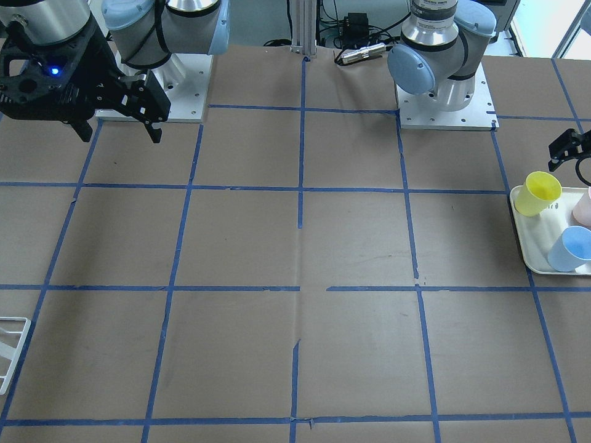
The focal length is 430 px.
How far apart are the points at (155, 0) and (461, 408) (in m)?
1.01
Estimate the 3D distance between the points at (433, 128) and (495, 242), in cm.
33.6
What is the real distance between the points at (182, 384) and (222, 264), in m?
0.23
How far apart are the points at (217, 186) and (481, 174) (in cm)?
61.7
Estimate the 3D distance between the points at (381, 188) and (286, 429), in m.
0.54
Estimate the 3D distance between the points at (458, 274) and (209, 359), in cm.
51.5
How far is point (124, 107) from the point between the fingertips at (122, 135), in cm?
8.1
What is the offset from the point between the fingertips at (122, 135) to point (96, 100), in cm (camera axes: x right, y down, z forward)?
1.2, -2.2, -8.4
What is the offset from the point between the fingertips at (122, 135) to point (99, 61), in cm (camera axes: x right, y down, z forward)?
3.8, -5.1, -12.5
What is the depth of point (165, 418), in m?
0.73
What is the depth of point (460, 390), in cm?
77.1
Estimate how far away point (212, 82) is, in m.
1.12
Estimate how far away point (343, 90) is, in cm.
112.7
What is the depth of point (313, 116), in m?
1.08
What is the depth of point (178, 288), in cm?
84.1
